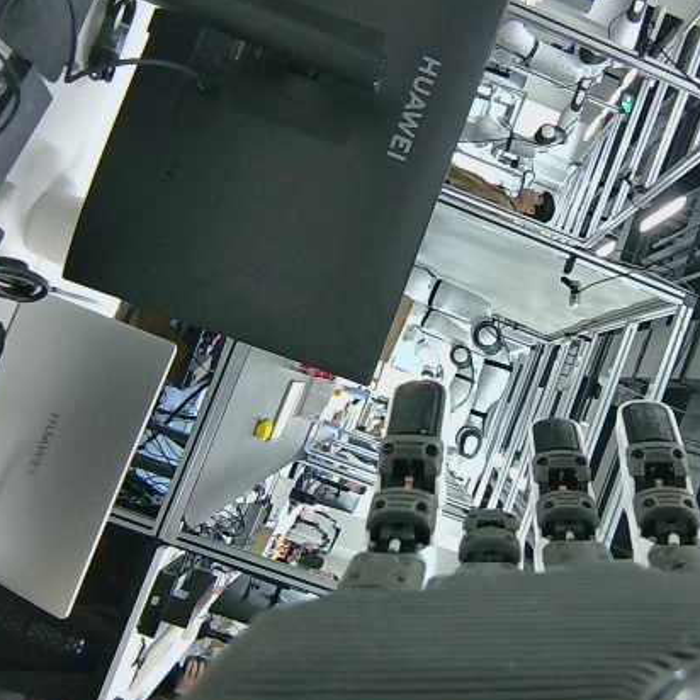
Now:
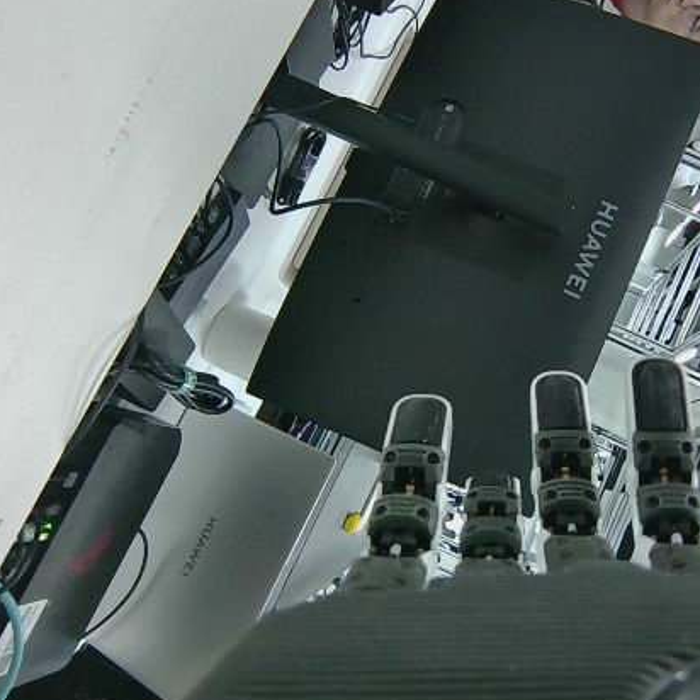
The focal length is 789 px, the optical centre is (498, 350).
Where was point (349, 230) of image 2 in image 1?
[156, 98]
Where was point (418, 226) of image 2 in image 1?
[231, 91]
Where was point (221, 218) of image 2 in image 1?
[11, 90]
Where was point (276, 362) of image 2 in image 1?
[92, 245]
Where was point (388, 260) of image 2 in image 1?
[201, 130]
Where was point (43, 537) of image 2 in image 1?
out of view
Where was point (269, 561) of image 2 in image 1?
[116, 452]
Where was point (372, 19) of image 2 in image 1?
out of view
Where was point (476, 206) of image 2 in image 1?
[291, 67]
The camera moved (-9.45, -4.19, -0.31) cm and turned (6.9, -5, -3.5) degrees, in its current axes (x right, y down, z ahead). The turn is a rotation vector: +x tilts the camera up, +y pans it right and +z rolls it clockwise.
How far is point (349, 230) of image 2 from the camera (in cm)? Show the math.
Match in image 1: (156, 98)
Lens distortion: small
Without the rotation = (156, 98) rotated by (-6.9, 5, 3.5) degrees = (256, 189)
Disparity in x = 256 − 349 = -93 px
Pixels from centre = 256 − 498 = -242 px
Depth = (focal length × move right − pixels from centre × move ahead) ÷ disparity = (789 × (-9.45) − (-242) × (-0.31)) ÷ (-93) = (-7456.05 − 75.02) ÷ (-93) = -7531.07 ÷ (-93) = 81.0 cm
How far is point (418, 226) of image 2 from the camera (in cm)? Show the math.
Match in image 1: (231, 91)
Lens distortion: small
Without the rotation = (231, 91) rotated by (-6.9, 5, 3.5) degrees = (325, 185)
Disparity in x = 325 − 418 = -93 px
Pixels from centre = 325 − 498 = -173 px
Depth = (focal length × move right − pixels from centre × move ahead) ÷ disparity = (789 × (-9.45) − (-173) × (-0.31)) ÷ (-93) = (-7456.05 − 53.63) ÷ (-93) = -7509.68 ÷ (-93) = 80.7 cm
